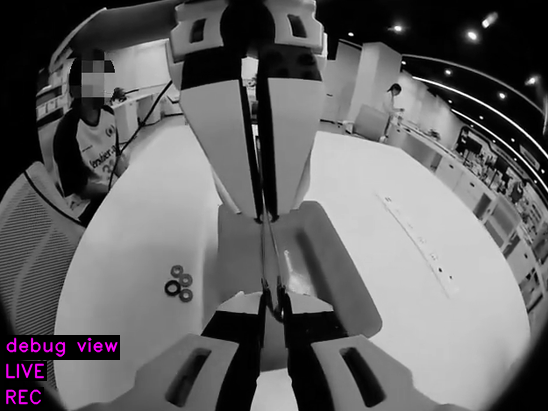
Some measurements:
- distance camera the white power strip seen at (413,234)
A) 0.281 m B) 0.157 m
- A
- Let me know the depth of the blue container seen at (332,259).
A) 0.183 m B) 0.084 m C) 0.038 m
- A
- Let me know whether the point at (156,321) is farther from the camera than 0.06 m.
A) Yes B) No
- A
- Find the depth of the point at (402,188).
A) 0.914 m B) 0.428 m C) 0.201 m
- B
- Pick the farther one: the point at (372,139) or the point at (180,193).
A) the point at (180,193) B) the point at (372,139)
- B
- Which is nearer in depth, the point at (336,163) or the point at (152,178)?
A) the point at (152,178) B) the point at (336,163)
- A
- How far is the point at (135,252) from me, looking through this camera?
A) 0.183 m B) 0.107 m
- A
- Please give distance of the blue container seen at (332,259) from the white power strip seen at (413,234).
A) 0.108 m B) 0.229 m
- B
